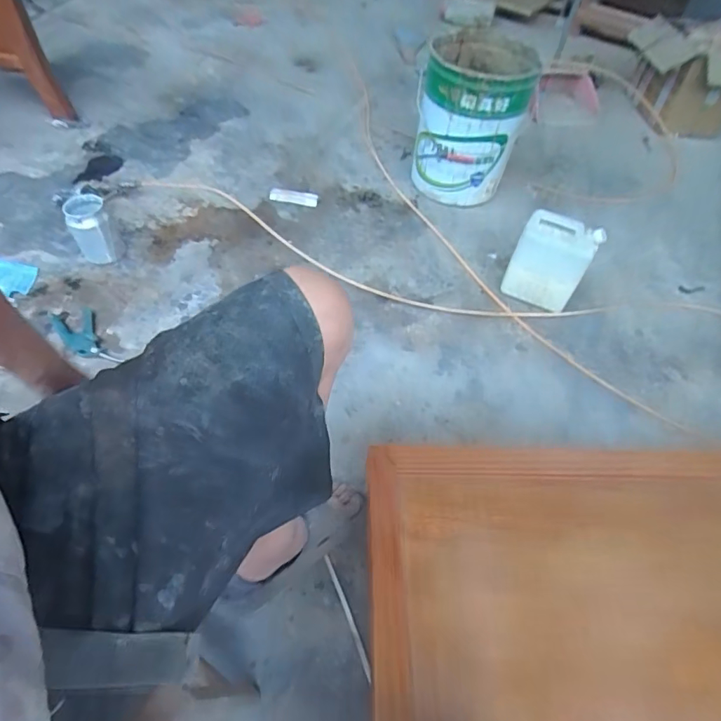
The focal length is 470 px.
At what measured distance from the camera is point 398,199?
1.345m

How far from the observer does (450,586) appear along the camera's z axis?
0.554 metres

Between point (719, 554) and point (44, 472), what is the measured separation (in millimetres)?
736

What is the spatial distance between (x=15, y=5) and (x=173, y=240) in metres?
0.794

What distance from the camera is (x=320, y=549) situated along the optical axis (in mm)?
738

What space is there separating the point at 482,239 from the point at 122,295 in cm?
91.4

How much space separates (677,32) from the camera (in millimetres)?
1498

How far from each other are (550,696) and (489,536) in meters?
0.167

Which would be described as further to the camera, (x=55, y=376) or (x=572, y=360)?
(x=572, y=360)

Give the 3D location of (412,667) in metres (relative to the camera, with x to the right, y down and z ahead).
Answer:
(0.057, 0.332, 0.508)

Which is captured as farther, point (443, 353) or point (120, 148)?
point (120, 148)

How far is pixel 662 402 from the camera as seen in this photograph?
994mm

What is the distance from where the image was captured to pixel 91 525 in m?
0.343

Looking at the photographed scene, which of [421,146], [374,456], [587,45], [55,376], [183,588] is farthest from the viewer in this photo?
[587,45]

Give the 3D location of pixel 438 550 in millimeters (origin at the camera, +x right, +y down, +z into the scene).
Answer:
(96, 233, 575)

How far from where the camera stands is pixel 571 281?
1.037m

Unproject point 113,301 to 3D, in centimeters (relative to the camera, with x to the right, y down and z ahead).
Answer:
(-56.6, -13.6, 107.8)

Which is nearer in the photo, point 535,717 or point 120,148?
point 535,717

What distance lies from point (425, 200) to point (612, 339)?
0.621 meters

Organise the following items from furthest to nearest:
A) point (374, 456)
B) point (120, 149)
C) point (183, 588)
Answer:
1. point (120, 149)
2. point (374, 456)
3. point (183, 588)

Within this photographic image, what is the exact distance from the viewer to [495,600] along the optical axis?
0.549m

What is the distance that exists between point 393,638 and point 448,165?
1094mm

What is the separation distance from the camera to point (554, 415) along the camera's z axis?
0.965 m
